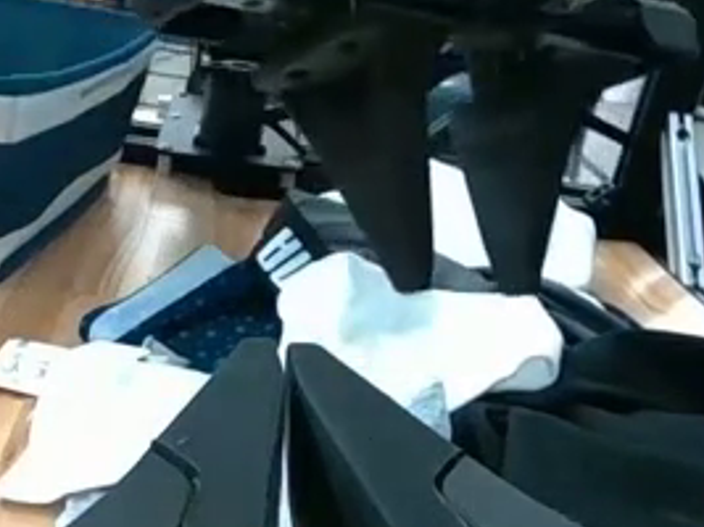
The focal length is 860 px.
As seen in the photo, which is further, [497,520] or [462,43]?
[462,43]

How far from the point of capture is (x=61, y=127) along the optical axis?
50.0 cm

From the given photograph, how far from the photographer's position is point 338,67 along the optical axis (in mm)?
246

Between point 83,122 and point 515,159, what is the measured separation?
345 millimetres

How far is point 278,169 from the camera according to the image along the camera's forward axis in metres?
0.734

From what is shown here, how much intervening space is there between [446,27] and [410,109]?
0.094 feet

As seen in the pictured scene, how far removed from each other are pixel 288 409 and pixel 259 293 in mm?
411

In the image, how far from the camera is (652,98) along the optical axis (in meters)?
0.792

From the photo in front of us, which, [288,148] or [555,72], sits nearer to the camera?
[555,72]

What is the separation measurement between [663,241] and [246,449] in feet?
2.592

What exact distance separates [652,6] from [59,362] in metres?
0.319

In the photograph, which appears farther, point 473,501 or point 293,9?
point 293,9

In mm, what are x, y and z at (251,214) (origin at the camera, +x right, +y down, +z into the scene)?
(-84, -40, 700)

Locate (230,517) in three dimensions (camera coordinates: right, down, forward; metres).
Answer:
(-0.009, 0.019, 0.063)

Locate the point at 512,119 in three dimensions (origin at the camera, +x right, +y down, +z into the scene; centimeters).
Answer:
(4.9, -4.5, 28.1)

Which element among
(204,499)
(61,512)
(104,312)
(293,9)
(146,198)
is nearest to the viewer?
(204,499)

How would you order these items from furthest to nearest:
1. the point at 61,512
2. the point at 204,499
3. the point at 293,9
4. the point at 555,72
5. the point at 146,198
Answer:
1. the point at 146,198
2. the point at 61,512
3. the point at 555,72
4. the point at 293,9
5. the point at 204,499

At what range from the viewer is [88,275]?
0.541 m

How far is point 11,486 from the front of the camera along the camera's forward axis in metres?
0.349

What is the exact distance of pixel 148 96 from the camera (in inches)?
33.97

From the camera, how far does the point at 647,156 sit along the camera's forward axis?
806mm

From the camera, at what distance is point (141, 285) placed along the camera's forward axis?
539 millimetres

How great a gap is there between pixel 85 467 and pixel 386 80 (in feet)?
0.749
